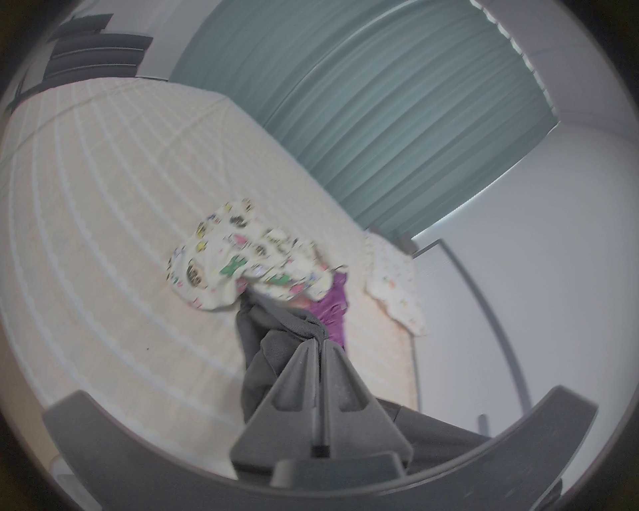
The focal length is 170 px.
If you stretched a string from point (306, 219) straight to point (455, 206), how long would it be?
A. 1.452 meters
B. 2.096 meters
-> A
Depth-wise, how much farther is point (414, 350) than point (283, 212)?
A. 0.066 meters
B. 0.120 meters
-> B
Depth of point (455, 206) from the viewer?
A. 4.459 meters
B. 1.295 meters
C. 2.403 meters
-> B
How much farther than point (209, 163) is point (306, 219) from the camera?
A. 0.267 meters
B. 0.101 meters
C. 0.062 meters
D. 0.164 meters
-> A
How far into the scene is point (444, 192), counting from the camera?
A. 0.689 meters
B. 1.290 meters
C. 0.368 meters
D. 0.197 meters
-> B
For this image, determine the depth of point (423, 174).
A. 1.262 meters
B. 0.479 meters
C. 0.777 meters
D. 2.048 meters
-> A
